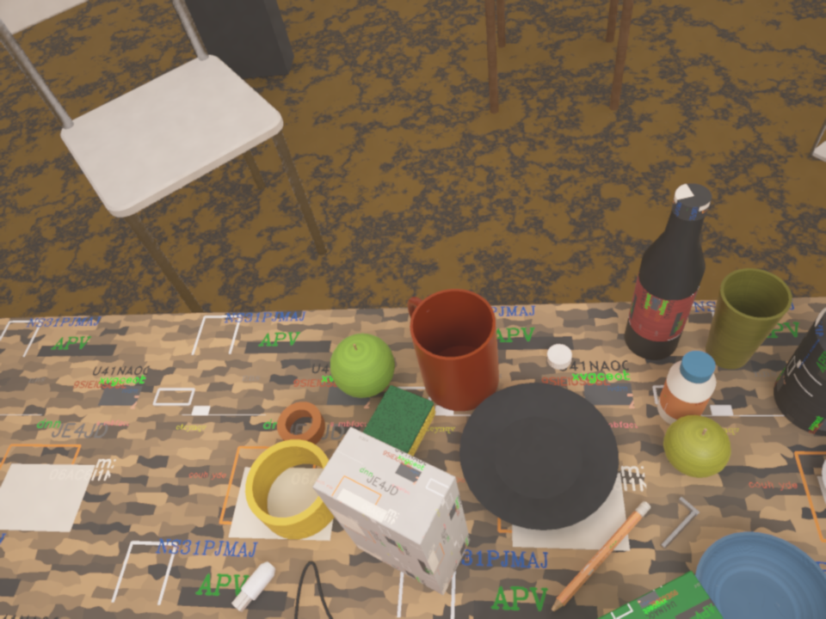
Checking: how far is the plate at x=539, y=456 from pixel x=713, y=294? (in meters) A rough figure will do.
about 1.1 m
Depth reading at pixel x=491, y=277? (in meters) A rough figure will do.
about 1.7 m
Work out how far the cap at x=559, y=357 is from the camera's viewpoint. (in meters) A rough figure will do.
about 0.7 m
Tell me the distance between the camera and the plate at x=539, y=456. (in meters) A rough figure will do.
about 0.7 m
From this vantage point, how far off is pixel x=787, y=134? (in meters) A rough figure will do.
about 1.8 m
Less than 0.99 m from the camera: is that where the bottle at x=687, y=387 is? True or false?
true
